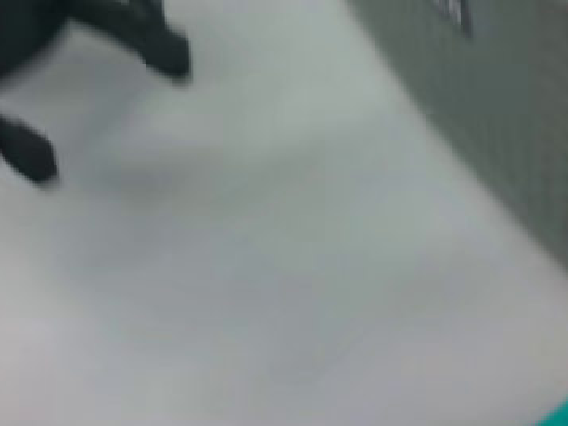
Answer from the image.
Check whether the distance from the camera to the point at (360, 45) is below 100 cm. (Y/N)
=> Y
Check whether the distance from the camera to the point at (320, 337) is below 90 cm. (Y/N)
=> Y
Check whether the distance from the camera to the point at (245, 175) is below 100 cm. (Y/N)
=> Y
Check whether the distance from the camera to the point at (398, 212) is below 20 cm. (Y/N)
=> N
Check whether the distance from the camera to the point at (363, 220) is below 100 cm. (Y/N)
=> Y
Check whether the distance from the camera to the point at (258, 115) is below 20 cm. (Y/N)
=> N
